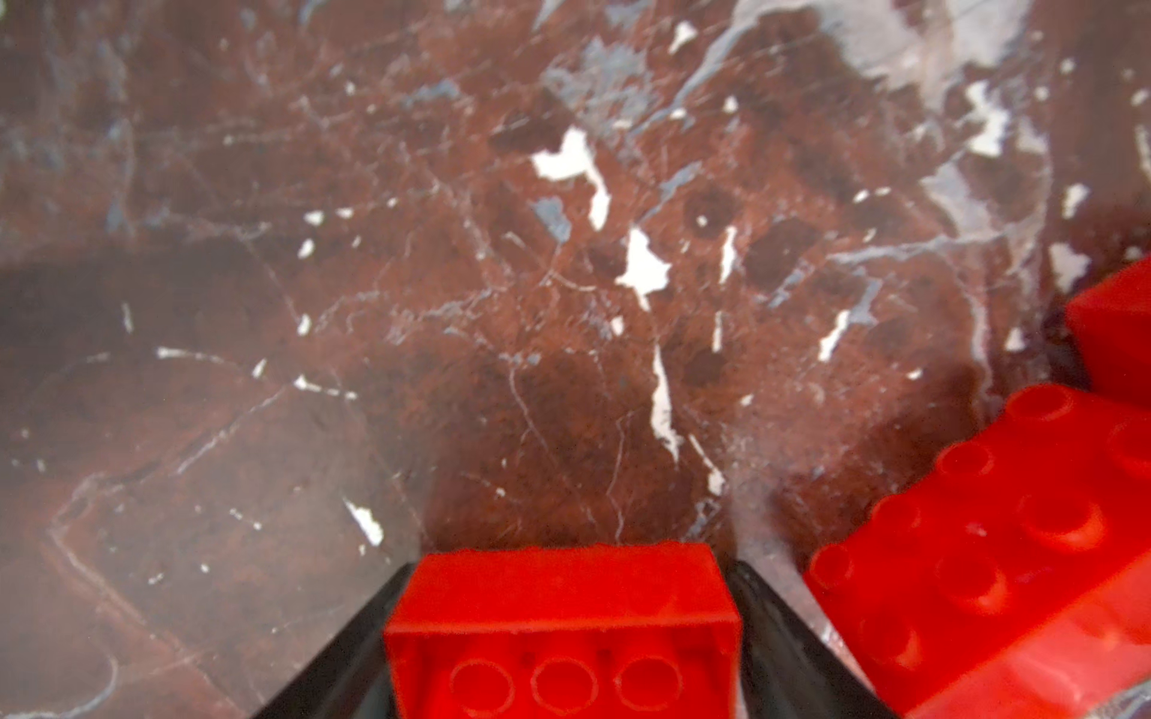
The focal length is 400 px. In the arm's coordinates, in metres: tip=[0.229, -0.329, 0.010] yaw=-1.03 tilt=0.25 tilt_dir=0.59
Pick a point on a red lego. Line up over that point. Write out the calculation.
Red lego: at (549, 615)
Where the gripper would land: (570, 591)
Error right in the picture ≈ -0.004 m
Error up in the picture ≈ 0.013 m (measured parallel to the ground, though from here the point appears below the landing spot)
Picture right, in the arm's axes = (cos(yaw), sin(yaw)) = (cos(-1.03), sin(-1.03)) = (0.515, -0.857)
Picture up, in the arm's axes = (-sin(yaw), cos(yaw)) = (0.857, 0.515)
Move = error right × picture right + error up × picture up = -0.004 × (0.515, -0.857) + 0.013 × (0.857, 0.515) = (0.009, 0.010) m
Target = tip + move = (0.229, -0.329) + (0.009, 0.010) = (0.238, -0.319) m
Length of the move = √(0.009² + 0.010²) = 0.013 m
Lined up before the move (within 0.02 m)? 0.013 < 0.02, so yes
